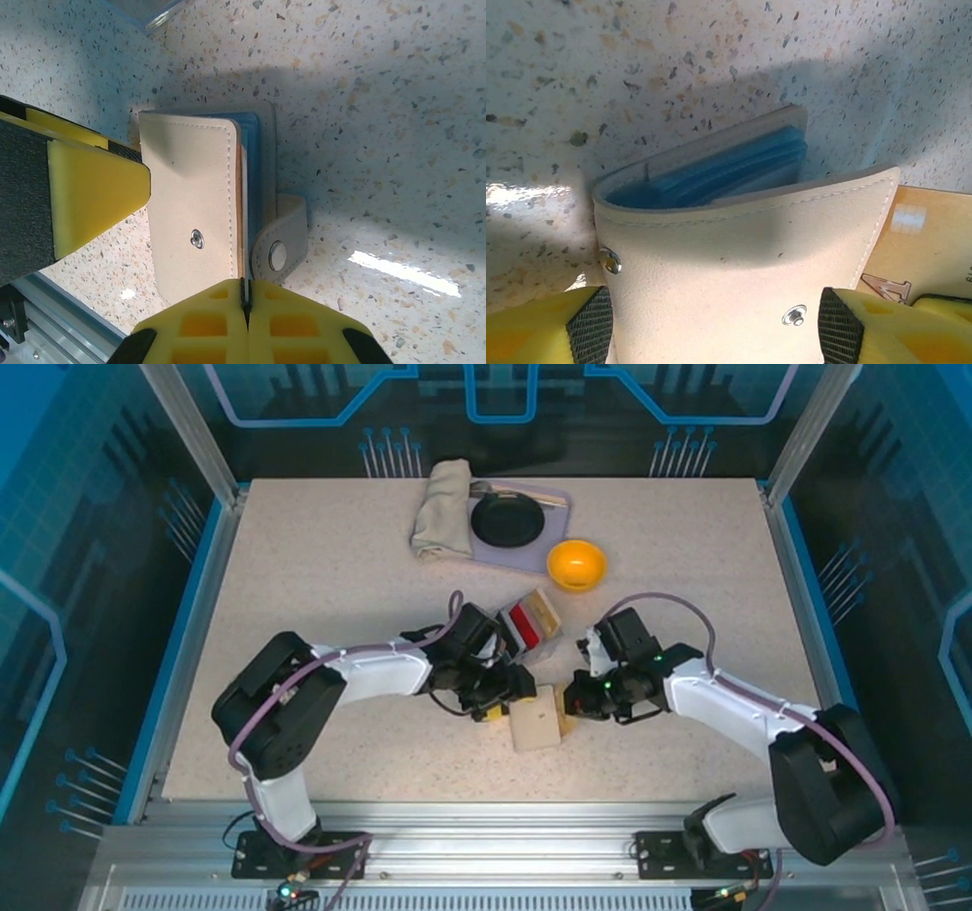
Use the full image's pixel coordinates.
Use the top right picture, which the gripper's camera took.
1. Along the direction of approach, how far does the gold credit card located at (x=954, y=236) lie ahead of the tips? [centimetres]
Still 2.3 cm.
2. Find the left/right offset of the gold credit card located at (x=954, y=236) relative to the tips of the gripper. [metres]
Estimate: 0.070 m to the right.
